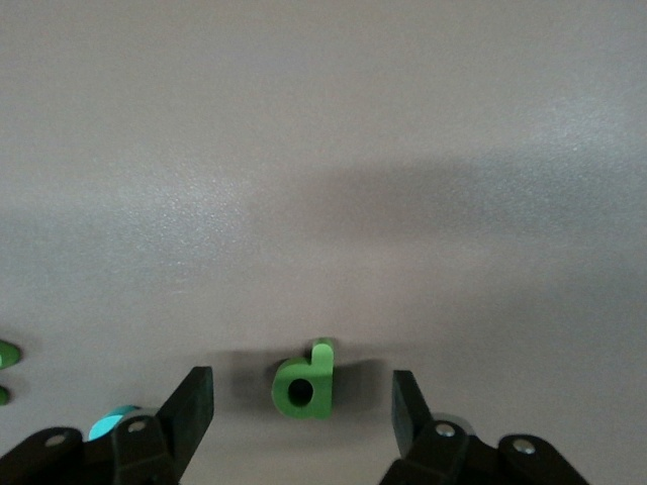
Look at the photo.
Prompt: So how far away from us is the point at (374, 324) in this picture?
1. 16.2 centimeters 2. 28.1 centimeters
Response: 1

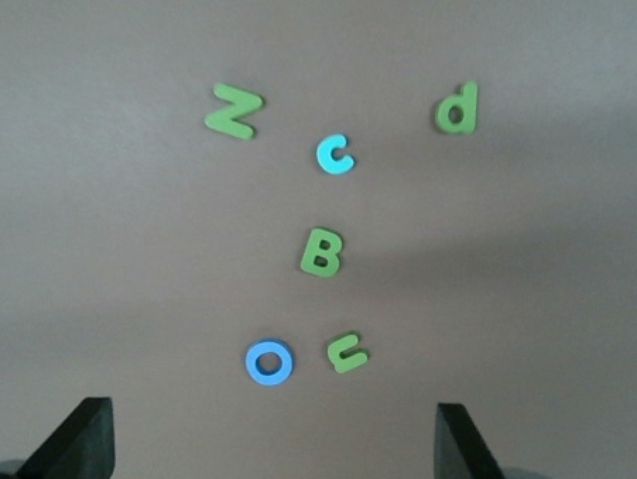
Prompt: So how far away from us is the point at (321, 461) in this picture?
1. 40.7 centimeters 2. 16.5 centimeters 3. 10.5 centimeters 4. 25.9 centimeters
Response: 1

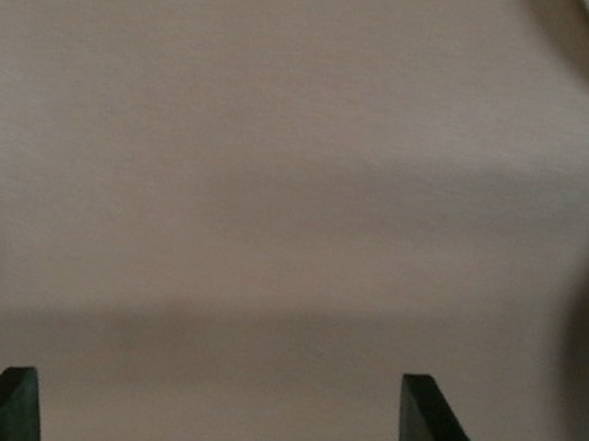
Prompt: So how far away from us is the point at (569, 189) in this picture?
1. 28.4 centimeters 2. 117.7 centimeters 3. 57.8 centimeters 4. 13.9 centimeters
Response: 1

